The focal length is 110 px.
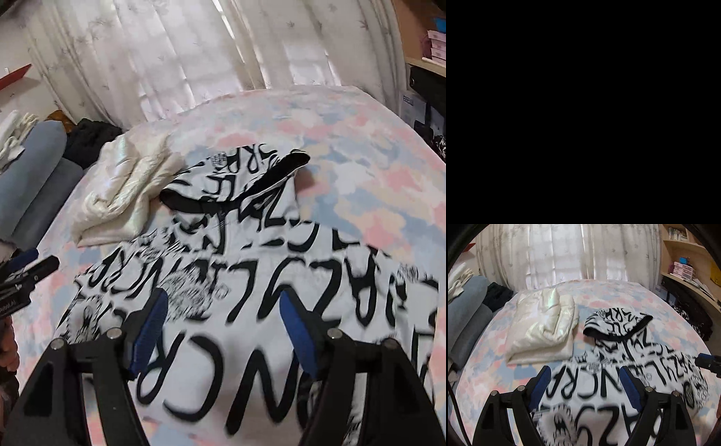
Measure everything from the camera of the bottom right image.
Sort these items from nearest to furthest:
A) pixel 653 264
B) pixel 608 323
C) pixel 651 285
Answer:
pixel 608 323, pixel 653 264, pixel 651 285

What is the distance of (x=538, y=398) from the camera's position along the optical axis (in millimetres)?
75

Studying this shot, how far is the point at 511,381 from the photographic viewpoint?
290 millimetres

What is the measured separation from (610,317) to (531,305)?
0.365 metres

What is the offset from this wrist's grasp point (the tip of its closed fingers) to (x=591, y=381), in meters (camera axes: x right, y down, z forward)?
(0.023, 0.081, 0.150)

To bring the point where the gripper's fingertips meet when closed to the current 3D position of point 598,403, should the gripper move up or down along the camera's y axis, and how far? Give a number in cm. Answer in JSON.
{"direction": "down", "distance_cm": 12.6}

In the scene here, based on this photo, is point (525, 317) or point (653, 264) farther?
point (653, 264)

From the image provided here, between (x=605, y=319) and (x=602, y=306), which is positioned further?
(x=602, y=306)

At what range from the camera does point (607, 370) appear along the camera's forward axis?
0.304m

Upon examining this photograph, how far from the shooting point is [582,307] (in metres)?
0.589

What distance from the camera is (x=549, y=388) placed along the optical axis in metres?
0.261

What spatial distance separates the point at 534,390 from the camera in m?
0.071

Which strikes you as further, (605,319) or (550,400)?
(605,319)

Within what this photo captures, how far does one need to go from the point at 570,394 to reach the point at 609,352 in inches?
7.20

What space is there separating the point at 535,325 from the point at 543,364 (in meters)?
0.139

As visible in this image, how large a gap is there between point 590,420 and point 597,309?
0.513 m

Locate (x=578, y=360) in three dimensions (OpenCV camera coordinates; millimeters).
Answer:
(-17, 67, 336)

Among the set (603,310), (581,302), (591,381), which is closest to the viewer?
(591,381)

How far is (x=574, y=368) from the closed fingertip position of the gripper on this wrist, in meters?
0.193

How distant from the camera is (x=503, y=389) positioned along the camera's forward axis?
26.0 cm

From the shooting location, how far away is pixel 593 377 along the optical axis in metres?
0.290

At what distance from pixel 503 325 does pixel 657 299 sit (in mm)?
1147

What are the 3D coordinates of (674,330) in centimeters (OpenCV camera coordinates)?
(48.1, -4.8, 40.9)

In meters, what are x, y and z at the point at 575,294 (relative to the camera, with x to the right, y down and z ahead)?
(-0.058, -0.340, 0.742)

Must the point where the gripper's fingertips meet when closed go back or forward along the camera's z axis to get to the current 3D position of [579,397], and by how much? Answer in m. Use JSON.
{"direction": "forward", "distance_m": 0.115}

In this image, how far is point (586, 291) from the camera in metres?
0.763

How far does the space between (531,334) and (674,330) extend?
25.51 inches
